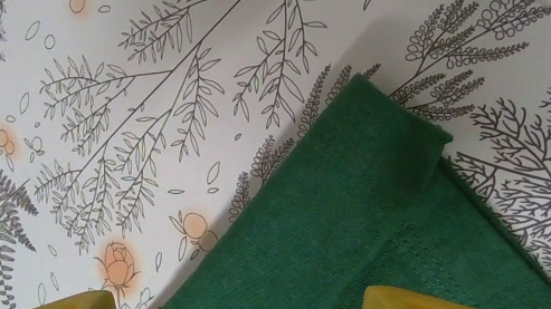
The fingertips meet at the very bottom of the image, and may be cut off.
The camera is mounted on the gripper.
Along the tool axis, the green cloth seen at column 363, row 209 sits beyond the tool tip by 3.1 centimetres.
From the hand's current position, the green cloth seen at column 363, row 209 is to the right.
